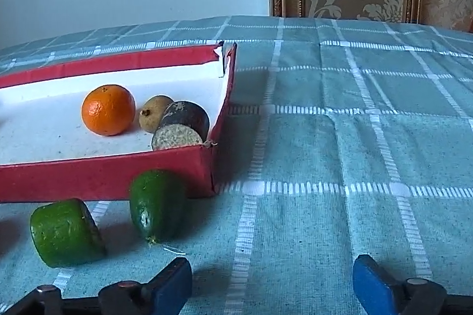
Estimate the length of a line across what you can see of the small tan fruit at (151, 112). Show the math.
Actual size ≈ 2.9 cm
Endpoints: (142, 128), (162, 95)
Apparent size = √((162 − 142)² + (128 − 95)²) = 39 px
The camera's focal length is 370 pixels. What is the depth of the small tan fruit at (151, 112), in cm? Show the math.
Distance from the camera = focal length × actual size ÷ apparent size = 370 × 2.9 ÷ 39 = 27.5 cm
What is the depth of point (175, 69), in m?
0.351
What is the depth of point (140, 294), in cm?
9.6
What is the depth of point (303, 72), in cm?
37.9
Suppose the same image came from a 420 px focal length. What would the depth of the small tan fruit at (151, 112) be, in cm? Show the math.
Distance from the camera = focal length × actual size ÷ apparent size = 420 × 2.9 ÷ 39 = 31.2 cm
